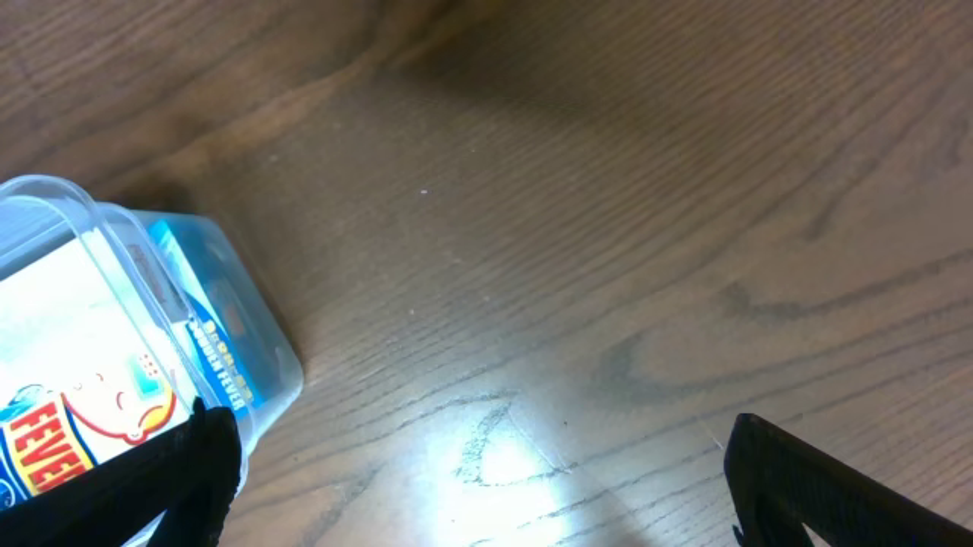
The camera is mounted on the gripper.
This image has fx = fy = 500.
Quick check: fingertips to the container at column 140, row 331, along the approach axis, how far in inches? Roughly 3.7 in ahead of the tips.
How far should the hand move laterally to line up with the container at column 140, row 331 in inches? Just about 5.4 in to the left.
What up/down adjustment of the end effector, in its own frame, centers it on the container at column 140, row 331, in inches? Go 1.3 in down.
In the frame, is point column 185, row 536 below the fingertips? Yes.
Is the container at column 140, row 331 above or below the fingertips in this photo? The container at column 140, row 331 appears above the fingertips in the photo.
